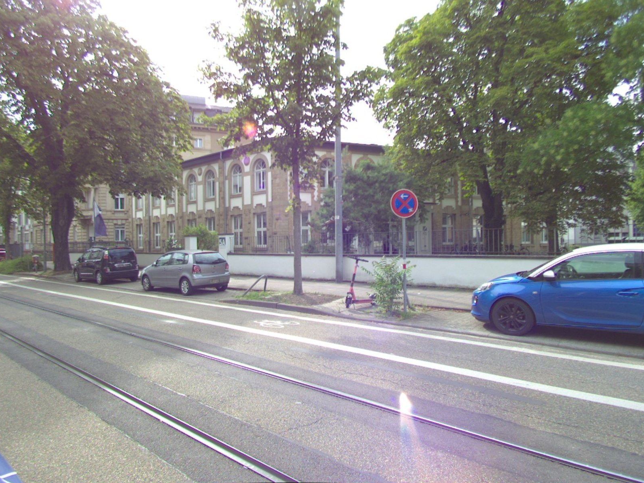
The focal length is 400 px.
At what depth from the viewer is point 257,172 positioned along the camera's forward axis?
2677 cm

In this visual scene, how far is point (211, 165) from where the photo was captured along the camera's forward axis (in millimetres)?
29585

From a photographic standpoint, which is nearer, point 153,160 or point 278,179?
point 153,160

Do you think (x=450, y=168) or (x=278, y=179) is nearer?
(x=450, y=168)

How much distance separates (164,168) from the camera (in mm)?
19203

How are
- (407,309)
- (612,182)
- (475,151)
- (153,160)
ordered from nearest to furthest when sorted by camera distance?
(407,309) < (612,182) < (153,160) < (475,151)

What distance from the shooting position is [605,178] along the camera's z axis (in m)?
17.1

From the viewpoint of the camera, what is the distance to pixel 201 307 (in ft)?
33.5

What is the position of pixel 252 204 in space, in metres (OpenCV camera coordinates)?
(-4.70, -2.44, 26.84)

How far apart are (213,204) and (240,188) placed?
2.98 m

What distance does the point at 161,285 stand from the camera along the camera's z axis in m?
13.6

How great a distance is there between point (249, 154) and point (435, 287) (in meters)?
6.86

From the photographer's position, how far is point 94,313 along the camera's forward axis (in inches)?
353

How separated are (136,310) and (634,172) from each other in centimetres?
1871

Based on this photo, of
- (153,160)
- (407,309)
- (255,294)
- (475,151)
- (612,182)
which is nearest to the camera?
(407,309)

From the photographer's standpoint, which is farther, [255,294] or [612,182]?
[612,182]

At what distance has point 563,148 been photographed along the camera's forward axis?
15392 millimetres

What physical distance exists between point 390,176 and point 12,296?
53.4 ft

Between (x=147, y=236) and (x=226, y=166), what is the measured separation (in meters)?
12.2

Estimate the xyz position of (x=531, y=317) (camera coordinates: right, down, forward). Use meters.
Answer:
(3.45, 1.22, 6.91)

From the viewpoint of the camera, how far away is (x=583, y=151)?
15264 millimetres

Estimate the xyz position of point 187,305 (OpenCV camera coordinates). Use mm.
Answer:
(-3619, 1669, 10586)

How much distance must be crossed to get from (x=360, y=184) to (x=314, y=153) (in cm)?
995
